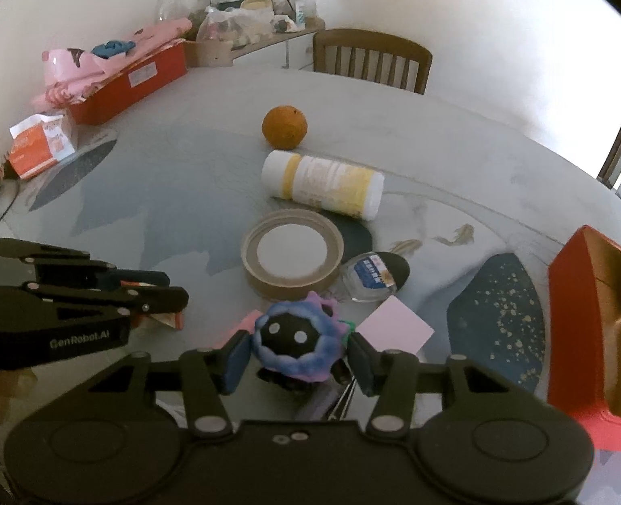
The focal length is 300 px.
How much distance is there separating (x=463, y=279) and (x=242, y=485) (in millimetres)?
239

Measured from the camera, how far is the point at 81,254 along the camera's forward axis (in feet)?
0.56

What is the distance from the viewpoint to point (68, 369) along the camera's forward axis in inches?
6.75

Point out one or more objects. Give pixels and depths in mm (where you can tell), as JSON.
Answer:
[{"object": "red box", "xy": [577, 315]}, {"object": "paper square", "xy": [395, 330], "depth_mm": 192}, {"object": "tape roll", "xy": [293, 254], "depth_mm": 222}, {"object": "bottle", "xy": [323, 185], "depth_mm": 249}, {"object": "blue-purple spiky toy", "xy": [297, 343], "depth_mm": 131}, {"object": "orange", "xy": [285, 127], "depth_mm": 320}]

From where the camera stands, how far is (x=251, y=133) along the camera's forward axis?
0.38 metres

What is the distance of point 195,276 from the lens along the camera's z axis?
0.23m

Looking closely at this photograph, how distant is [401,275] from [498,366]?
0.344ft

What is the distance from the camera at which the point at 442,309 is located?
21.3 centimetres

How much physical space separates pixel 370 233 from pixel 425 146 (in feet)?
0.62

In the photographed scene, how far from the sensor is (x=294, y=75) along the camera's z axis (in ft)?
1.78

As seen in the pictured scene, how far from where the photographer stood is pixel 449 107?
462mm

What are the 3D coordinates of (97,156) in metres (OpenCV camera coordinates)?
(-0.342, -0.161, 0.379)

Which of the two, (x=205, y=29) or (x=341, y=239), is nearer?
(x=341, y=239)

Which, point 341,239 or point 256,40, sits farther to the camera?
point 256,40

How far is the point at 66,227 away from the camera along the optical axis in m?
0.28

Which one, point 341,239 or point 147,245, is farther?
point 147,245

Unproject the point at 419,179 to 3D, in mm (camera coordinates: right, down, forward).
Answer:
(122, -83, 316)
